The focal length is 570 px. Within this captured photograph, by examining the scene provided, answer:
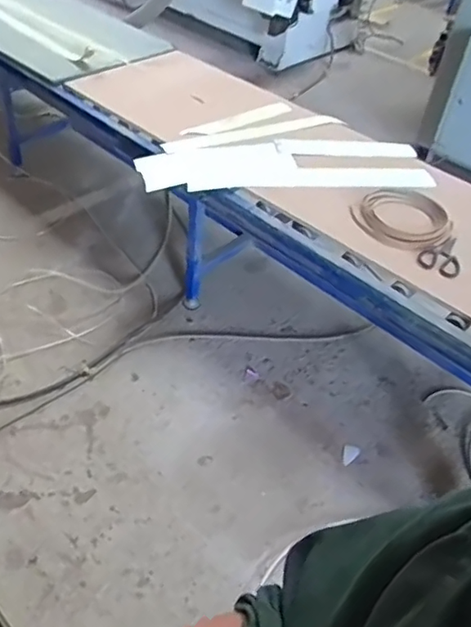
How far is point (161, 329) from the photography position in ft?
6.990

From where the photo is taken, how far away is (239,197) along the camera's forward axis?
1.764m

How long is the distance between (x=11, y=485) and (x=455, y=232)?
4.871ft

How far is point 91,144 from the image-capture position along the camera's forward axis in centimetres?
259.8

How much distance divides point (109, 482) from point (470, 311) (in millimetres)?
1167

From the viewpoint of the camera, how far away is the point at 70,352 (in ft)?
6.437

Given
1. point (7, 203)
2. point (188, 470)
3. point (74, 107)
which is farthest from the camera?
point (7, 203)

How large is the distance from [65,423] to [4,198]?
4.594 ft

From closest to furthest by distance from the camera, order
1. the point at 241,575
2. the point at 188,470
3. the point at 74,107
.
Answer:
the point at 241,575, the point at 188,470, the point at 74,107

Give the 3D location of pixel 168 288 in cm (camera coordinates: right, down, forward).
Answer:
(-26.2, -9.7, 222.7)

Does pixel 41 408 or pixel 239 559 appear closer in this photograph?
pixel 239 559

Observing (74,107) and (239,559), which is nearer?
(239,559)

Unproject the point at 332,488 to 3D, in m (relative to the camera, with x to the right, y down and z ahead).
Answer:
(0.287, 0.518, 1.686)

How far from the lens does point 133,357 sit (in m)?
2.010

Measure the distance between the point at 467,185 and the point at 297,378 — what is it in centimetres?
82.4

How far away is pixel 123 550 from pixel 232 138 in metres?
1.353

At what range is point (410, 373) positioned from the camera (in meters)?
2.062

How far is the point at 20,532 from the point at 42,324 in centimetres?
73.0

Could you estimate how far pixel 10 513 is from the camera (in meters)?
1.556

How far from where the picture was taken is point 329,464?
1.772m

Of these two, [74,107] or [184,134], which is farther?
[74,107]

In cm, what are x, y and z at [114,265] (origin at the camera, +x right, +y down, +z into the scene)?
(-49.7, -19.9, 232.9)

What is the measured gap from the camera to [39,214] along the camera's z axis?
8.664 feet
